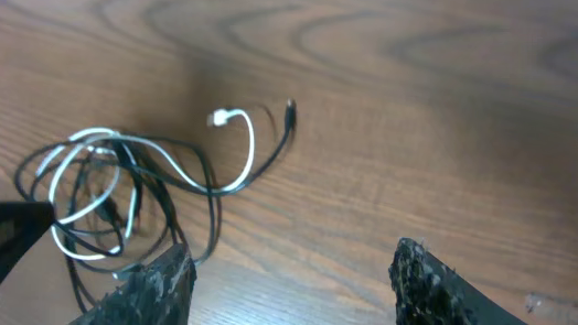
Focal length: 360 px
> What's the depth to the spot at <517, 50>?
Roughly 33.1 cm from the viewpoint.
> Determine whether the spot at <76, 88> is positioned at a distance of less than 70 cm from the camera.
Yes.
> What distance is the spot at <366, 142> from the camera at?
I'd say 34.3 cm.
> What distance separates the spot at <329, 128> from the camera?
About 35.5 cm from the camera.
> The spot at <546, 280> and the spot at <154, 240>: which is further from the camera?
I'd go with the spot at <154, 240>.
